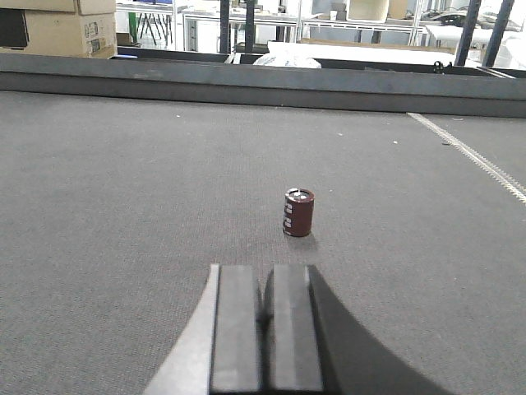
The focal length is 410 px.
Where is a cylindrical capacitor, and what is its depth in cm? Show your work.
Position in the image: (298, 197)
Edges: (296, 236), (300, 189)
Size in pixels = sqrt((300 - 296)^2 + (236 - 189)^2) = 47 px
Real size ≈ 4.9 cm
Distance = focal length * real size / size in pixels = 410 * 4.9 / 47 = 42.7 cm
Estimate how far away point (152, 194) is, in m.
0.48
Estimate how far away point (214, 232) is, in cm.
41.8
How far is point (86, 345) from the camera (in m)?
0.28
